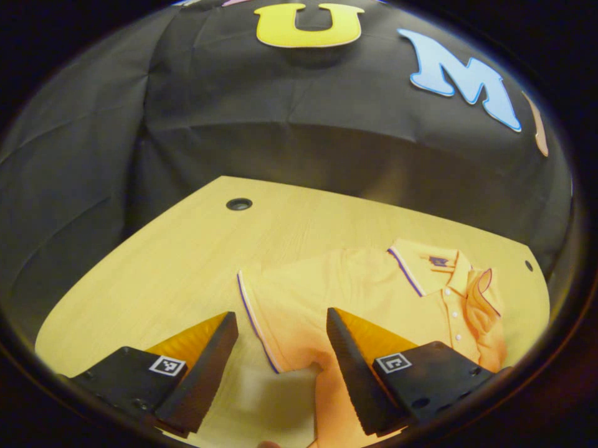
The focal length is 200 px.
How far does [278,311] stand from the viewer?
20.0 centimetres

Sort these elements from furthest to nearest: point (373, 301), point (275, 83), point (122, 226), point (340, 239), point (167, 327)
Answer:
point (122, 226) > point (275, 83) > point (340, 239) > point (373, 301) > point (167, 327)

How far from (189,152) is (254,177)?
259mm

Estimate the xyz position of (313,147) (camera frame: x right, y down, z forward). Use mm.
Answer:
(39, -216, 460)

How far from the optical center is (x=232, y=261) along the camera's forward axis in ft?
0.871

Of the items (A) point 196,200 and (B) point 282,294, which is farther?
(A) point 196,200

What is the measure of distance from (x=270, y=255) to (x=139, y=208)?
0.789 m

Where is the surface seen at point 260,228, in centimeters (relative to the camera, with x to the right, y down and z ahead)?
(-6.8, 0.8, 34.6)

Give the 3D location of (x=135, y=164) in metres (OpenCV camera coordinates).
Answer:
(-0.679, -0.295, 0.594)

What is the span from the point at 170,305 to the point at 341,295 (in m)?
0.208

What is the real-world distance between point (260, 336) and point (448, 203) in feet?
1.825

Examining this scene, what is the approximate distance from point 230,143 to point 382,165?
16.37 inches

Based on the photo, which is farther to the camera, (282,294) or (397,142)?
(397,142)

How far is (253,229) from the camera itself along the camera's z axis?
34.2 centimetres

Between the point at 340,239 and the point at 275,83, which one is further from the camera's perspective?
the point at 275,83

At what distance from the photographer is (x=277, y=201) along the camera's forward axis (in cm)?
44.3

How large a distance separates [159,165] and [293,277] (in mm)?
718

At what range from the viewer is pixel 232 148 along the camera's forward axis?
510mm

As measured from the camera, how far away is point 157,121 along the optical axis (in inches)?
20.12

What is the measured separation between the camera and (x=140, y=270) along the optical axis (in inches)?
8.56

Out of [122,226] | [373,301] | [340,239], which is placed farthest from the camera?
[122,226]

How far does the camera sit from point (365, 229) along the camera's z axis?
1.222ft

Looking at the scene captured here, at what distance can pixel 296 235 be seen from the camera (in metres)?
0.336
